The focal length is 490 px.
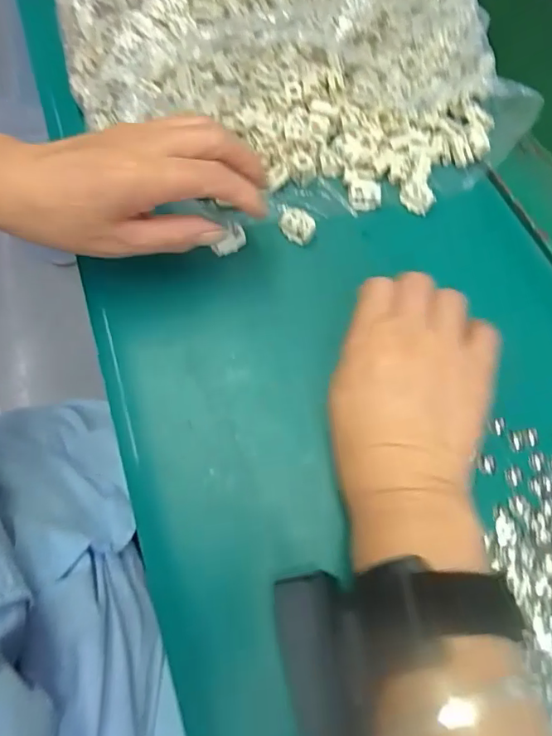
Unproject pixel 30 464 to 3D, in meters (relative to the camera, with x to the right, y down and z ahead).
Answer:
(-0.189, 0.067, 0.422)

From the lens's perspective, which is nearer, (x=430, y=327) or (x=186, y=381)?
(x=430, y=327)

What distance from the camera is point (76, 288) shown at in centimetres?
117.1

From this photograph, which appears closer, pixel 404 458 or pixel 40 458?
pixel 404 458

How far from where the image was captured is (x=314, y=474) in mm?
294

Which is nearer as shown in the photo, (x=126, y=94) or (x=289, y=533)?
(x=289, y=533)

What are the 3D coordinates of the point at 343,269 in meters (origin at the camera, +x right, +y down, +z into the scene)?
(0.047, -0.070, 0.334)

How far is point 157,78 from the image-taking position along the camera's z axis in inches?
12.84

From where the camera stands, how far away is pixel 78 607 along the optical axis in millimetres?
359

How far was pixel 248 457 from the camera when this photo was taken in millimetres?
294

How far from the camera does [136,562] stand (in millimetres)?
427

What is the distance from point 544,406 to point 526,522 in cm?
6.8

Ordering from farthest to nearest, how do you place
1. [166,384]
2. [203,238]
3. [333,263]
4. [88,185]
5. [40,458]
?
[40,458], [333,263], [166,384], [203,238], [88,185]

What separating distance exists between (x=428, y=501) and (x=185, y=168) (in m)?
0.20

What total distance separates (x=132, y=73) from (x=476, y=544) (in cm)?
35.3

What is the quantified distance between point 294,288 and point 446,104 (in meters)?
0.20

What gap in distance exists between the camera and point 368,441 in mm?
247

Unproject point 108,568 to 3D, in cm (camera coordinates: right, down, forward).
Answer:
(-11.7, 13.3, 39.6)

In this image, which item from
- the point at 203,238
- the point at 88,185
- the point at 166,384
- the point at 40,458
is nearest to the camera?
the point at 88,185

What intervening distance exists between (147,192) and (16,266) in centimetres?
103.2

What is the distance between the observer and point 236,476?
29.0 cm

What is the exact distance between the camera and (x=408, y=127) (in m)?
0.35

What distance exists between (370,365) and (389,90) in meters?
0.23
